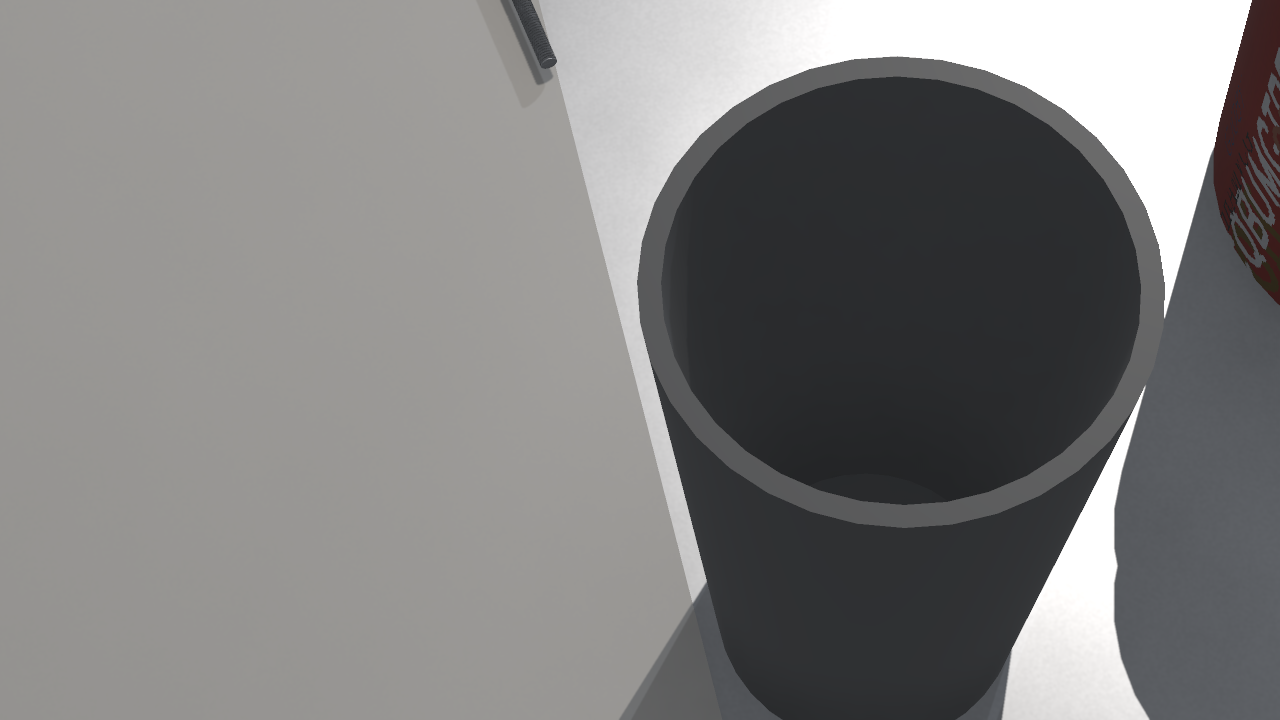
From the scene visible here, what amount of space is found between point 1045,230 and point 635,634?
0.106 metres

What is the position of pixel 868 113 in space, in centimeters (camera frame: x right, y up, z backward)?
(3.0, 3.2, -44.3)

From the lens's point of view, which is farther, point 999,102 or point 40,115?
point 40,115

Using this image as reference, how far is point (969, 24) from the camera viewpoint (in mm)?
565

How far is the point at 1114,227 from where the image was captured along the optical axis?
1.414 ft

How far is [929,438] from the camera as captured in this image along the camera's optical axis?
1.681ft

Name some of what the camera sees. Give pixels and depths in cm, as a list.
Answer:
- bolt (535,33): 56.1 cm

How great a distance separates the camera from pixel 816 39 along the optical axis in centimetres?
56.5

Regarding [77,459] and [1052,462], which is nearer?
[1052,462]

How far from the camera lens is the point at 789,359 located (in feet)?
1.608

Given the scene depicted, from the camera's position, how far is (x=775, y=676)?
1.614 ft

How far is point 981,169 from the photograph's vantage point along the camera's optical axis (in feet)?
1.473

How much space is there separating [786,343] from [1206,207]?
3.85 inches

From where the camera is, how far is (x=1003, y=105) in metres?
0.435

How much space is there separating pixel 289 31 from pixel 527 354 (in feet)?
0.238

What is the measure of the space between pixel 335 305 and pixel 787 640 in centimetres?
11.3

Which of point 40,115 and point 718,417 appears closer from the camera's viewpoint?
point 718,417

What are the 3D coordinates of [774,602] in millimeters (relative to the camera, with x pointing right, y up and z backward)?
(18, -32, -455)
